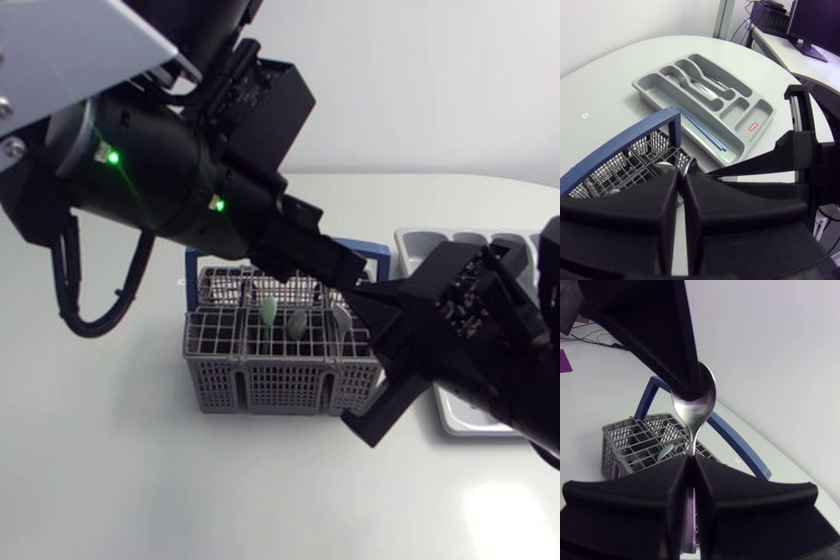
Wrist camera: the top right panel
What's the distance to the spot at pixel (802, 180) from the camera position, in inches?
About 4.9 inches
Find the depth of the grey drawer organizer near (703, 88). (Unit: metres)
About 0.550 metres
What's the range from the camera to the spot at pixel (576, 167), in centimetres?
About 14.1 centimetres
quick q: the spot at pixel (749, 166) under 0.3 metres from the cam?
Yes
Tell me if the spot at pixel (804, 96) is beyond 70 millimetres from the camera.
Yes
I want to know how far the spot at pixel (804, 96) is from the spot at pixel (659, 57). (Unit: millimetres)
About 625 millimetres
